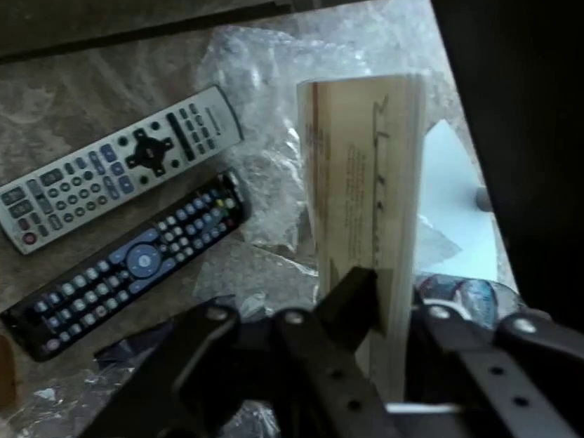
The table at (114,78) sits 0.40 meters from the camera.
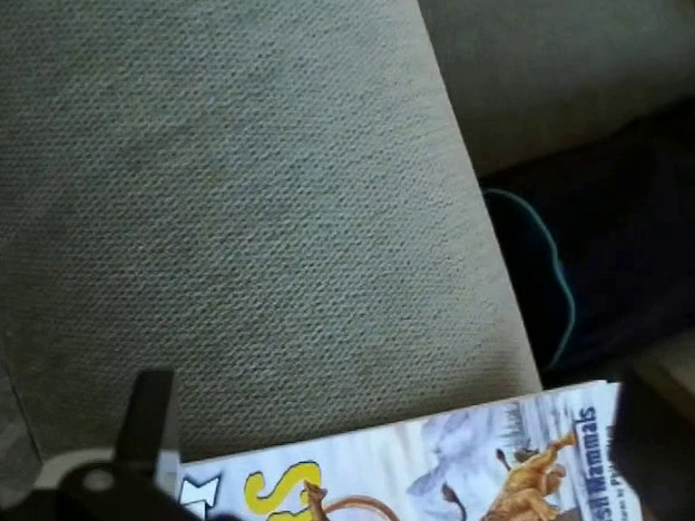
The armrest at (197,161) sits 0.33 meters from the camera.
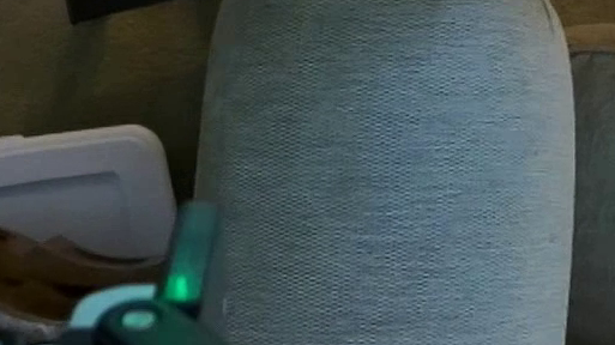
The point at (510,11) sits 0.60 meters from the camera.
